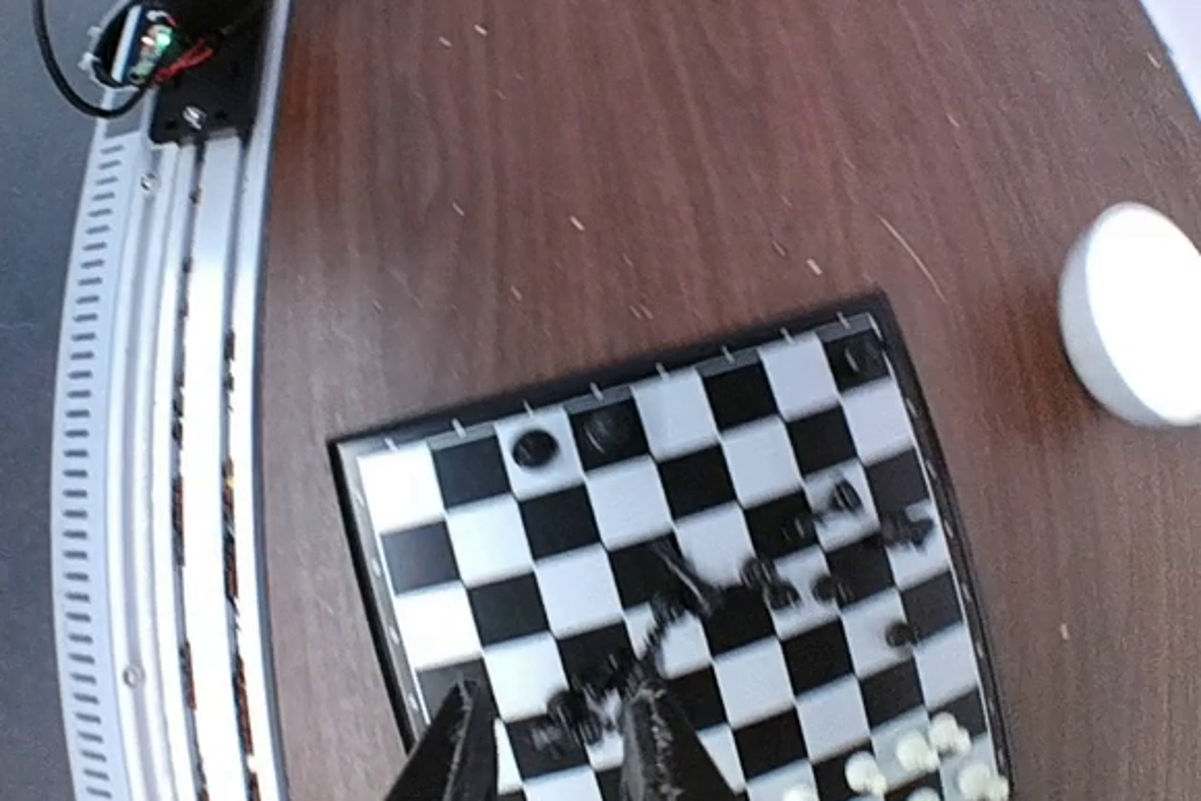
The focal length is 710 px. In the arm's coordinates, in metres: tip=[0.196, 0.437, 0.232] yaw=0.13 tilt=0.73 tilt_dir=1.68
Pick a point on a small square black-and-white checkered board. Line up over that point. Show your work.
Small square black-and-white checkered board: at (508, 572)
Going straight down, the gripper lands at: (549, 611)
Error right in the picture ≈ -0.018 m
Error up in the picture ≈ 0.017 m
Picture right, in the arm's axes = (cos(yaw), sin(yaw)) = (cos(0.13), sin(0.13)) = (0.992, 0.130)
Picture up, in the arm's axes = (-sin(yaw), cos(yaw)) = (-0.130, 0.992)
Move = error right × picture right + error up × picture up = -0.018 × (0.992, 0.130) + 0.017 × (-0.130, 0.992) = (-0.020, 0.015) m
New position = tip + move = (0.196, 0.437) + (-0.020, 0.015) = (0.176, 0.452) m
Length of the move = √((-0.020)² + 0.015²) = 0.025 m
Lined up before moving (within 0.02 m)? 0.025 ≥ 0.02, so no
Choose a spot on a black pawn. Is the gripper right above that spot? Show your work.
Black pawn: at (535, 448)
Going straight down, the gripper lands at: (549, 611)
Error right in the picture ≈ -0.006 m
Error up in the picture ≈ 0.071 m
Picture right, in the arm's axes = (cos(yaw), sin(yaw)) = (cos(0.13), sin(0.13)) = (0.992, 0.130)
Picture up, in the arm's axes = (-sin(yaw), cos(yaw)) = (-0.130, 0.992)
Move = error right × picture right + error up × picture up = -0.006 × (0.992, 0.130) + 0.071 × (-0.130, 0.992) = (-0.015, 0.070) m
New position = tip + move = (0.196, 0.437) + (-0.015, 0.070) = (0.181, 0.507) m
Length of the move = √((-0.015)² + 0.070²) = 0.072 m
Lined up (within 0.02 m)? 0.072 ≥ 0.02, so no
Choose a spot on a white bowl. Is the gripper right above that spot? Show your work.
White bowl: at (1129, 297)
Going straight down, the gripper lands at: (549, 611)
Error right in the picture ≈ 0.306 m
Error up in the picture ≈ 0.125 m
Picture right, in the arm's axes = (cos(yaw), sin(yaw)) = (cos(0.13), sin(0.13)) = (0.992, 0.130)
Picture up, in the arm's axes = (-sin(yaw), cos(yaw)) = (-0.130, 0.992)
Move = error right × picture right + error up × picture up = 0.306 × (0.992, 0.130) + 0.125 × (-0.130, 0.992) = (0.287, 0.164) m
New position = tip + move = (0.196, 0.437) + (0.287, 0.164) = (0.483, 0.601) m
Length of the move = √(0.287² + 0.164²) = 0.331 m
Lined up (within 0.02 m)? 0.331 ≥ 0.02, so no
